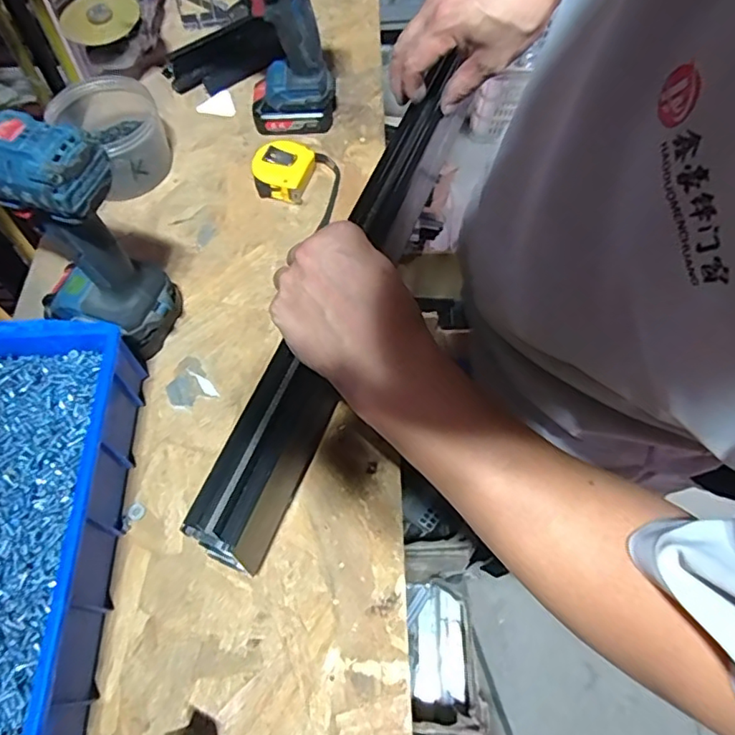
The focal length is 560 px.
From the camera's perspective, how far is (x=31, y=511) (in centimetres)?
38.1

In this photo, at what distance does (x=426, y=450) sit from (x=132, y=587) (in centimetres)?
26.7

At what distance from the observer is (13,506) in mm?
384

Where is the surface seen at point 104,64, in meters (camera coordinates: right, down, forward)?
(-0.320, -0.369, 0.633)

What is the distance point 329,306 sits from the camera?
1.089ft

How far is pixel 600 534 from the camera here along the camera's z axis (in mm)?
275

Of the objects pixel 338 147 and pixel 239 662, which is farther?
pixel 338 147

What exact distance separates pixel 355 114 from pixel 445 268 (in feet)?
1.838

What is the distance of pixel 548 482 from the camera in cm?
29.0

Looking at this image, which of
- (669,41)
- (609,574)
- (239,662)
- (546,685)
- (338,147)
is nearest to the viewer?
(669,41)

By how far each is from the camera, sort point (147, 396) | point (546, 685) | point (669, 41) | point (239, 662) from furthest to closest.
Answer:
point (546, 685) → point (147, 396) → point (239, 662) → point (669, 41)

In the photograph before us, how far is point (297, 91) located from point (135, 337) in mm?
336

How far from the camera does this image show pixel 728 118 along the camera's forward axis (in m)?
0.202

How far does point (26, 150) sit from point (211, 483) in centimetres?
23.4

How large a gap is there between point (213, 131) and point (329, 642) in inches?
22.01

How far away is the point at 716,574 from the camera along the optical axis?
0.230m

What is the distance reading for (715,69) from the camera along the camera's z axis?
203 millimetres

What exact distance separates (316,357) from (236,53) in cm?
55.9

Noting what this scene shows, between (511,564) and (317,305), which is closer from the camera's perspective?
(511,564)

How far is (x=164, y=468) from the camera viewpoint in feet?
1.507

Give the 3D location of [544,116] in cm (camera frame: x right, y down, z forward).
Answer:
(9.8, -14.3, 31.7)

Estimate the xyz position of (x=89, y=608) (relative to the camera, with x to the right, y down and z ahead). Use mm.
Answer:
(-202, 172, 399)
